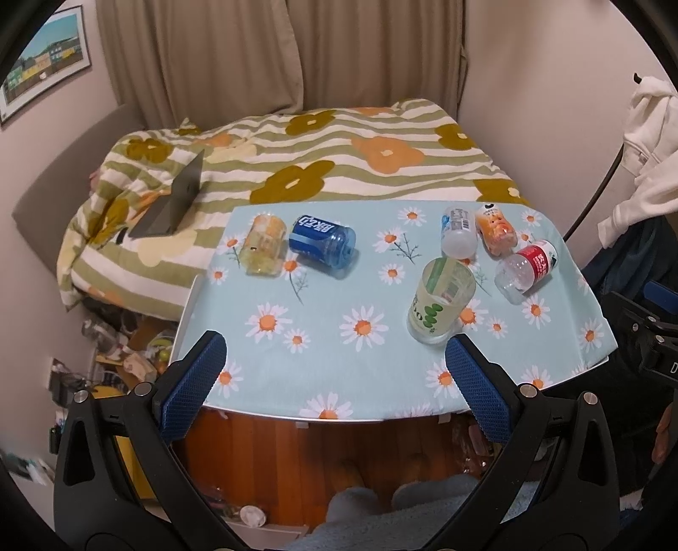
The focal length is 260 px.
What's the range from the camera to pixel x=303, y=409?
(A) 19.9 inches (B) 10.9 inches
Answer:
B
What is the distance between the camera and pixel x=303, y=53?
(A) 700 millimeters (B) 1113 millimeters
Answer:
B
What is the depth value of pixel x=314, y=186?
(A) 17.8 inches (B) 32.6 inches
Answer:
B
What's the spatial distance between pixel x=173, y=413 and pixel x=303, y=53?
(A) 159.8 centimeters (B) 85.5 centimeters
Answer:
A
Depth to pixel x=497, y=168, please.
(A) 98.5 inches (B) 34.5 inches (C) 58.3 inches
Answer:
B
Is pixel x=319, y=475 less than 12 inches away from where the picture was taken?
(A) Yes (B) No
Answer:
B
